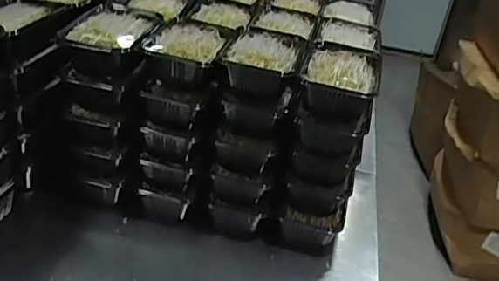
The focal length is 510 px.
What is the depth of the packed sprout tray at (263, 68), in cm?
83.1
